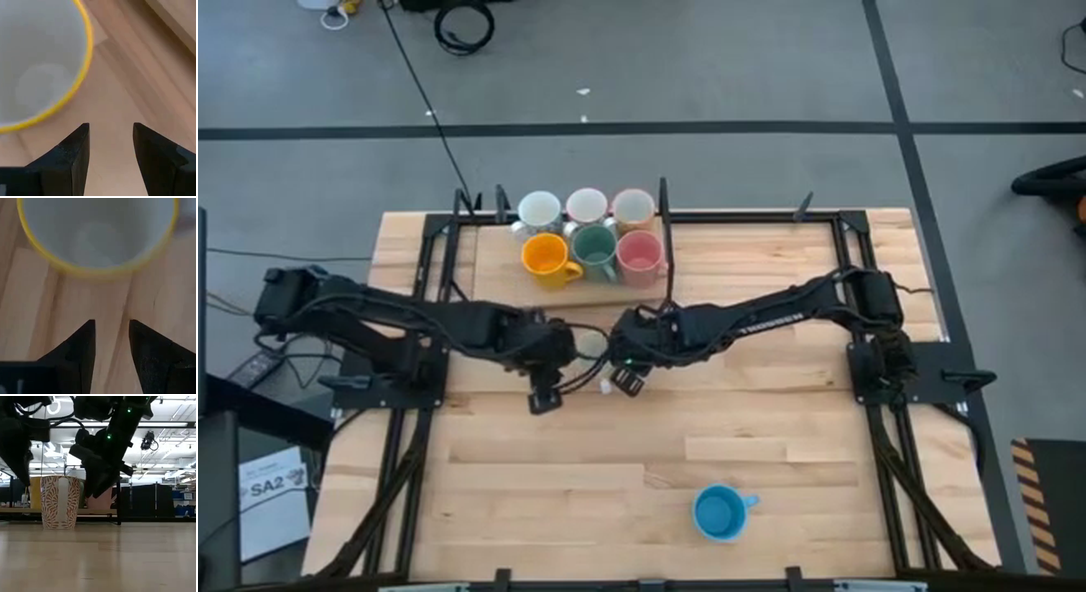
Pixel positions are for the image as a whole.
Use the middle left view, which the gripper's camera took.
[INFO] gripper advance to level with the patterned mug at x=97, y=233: 11 cm
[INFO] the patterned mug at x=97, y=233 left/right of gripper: left
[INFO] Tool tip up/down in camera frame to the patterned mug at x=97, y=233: up
